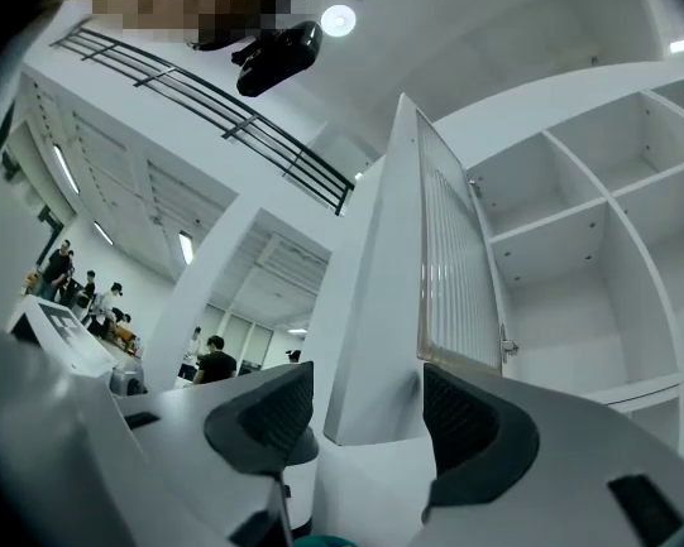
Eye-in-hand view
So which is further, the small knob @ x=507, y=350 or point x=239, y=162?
point x=239, y=162
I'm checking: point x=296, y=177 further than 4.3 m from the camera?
no
